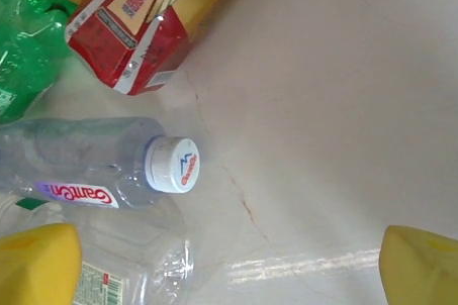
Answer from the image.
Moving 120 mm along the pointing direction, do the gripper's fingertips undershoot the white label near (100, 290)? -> No
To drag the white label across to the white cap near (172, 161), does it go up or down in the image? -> up
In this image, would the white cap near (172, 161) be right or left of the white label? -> right
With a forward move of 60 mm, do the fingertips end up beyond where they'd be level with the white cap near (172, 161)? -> No
